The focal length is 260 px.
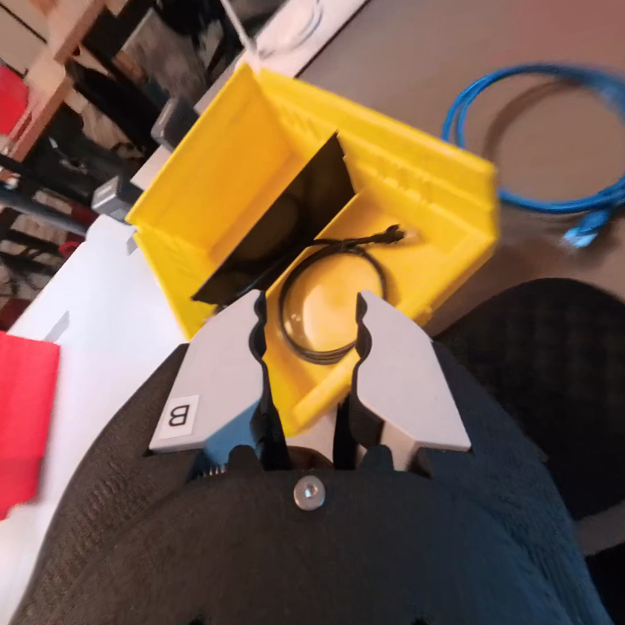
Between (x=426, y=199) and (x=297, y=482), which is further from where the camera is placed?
(x=426, y=199)

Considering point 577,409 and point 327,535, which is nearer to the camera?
point 327,535

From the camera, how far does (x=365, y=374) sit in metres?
0.079

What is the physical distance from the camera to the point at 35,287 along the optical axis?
7.477 ft

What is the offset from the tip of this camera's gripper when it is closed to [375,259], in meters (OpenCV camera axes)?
(0.062, -0.041, 0.109)

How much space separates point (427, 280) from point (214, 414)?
16.4 centimetres

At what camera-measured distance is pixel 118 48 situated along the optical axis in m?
1.131

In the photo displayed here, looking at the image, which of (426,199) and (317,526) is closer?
(317,526)

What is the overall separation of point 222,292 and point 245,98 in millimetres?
210

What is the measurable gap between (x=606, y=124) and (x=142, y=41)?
172.98 inches

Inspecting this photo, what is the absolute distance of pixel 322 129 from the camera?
0.238 m

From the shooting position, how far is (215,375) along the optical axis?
0.259 feet

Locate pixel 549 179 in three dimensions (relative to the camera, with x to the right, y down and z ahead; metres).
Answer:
(0.192, -0.108, 0.212)

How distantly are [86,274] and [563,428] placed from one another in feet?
2.438

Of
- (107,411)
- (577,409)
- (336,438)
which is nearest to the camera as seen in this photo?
(577,409)

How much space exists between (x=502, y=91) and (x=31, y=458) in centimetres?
80.7

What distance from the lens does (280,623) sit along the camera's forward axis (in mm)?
36

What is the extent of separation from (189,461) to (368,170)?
240 millimetres

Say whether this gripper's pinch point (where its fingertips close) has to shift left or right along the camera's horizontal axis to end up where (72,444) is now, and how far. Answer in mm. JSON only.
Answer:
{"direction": "left", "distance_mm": 385}

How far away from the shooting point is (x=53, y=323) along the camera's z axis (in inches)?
22.04

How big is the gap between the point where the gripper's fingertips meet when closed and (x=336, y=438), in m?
0.152

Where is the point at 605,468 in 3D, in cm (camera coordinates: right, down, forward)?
(16.4, 8.7, 14.7)

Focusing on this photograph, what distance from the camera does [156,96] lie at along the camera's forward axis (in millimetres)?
1956

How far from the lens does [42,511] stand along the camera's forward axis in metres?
0.412

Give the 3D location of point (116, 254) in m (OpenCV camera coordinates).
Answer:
(-0.376, -0.111, 0.503)

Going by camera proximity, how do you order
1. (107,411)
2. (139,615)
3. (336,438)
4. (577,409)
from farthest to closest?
(107,411) → (336,438) → (577,409) → (139,615)

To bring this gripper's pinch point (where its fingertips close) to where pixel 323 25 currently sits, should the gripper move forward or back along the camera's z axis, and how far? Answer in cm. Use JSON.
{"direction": "forward", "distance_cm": 24.5}
